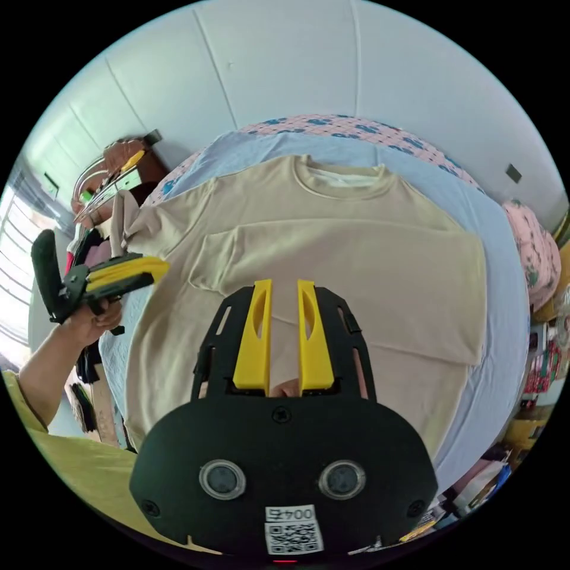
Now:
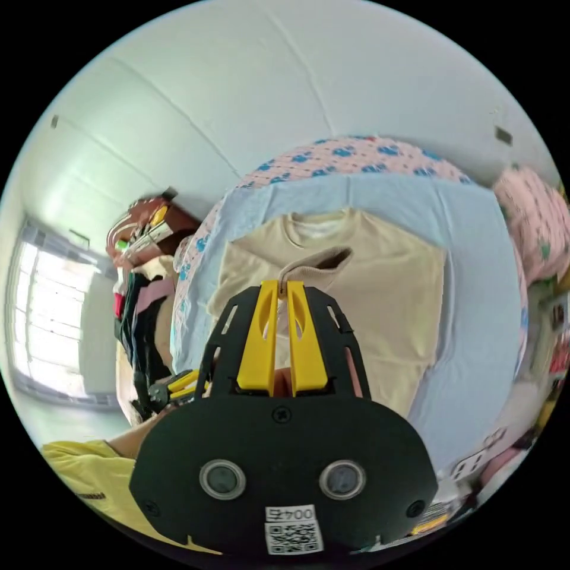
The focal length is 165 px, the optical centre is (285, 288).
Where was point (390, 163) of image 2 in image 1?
[417, 152]
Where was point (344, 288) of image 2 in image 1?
[382, 254]
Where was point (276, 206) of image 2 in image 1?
[282, 151]
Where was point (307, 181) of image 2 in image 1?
[325, 138]
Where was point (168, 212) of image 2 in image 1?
[143, 157]
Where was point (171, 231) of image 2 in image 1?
[139, 181]
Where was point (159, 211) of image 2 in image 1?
[134, 156]
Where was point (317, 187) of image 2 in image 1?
[338, 145]
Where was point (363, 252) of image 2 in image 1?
[401, 216]
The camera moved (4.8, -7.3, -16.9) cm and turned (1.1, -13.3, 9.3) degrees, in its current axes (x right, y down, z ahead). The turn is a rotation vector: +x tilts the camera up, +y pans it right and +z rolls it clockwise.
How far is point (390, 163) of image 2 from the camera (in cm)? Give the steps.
Match in image 1: (417, 152)
Lens distortion: too large to triangulate
Depth by eye ~ 38.8 cm
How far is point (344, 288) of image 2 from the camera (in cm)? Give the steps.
Match in image 1: (382, 254)
Lens distortion: too large to triangulate
Depth by eye ~ 34.5 cm
